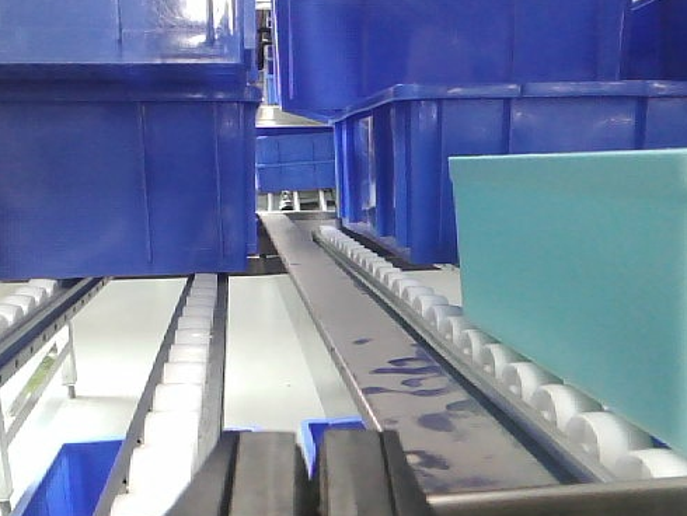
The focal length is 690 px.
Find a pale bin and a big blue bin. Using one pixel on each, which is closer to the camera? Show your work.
Pale bin: pixel (623, 293), depth ≈ 27.9 cm
Big blue bin: pixel (60, 182), depth ≈ 60.8 cm
Depths: 27.9 < 60.8
Closer: pale bin
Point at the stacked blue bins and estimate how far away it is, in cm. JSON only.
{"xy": [523, 139], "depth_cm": 64.7}
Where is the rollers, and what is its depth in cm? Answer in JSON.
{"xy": [180, 393], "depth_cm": 36.4}
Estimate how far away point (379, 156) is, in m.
0.750
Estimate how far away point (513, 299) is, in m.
0.387
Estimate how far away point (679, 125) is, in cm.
65.7
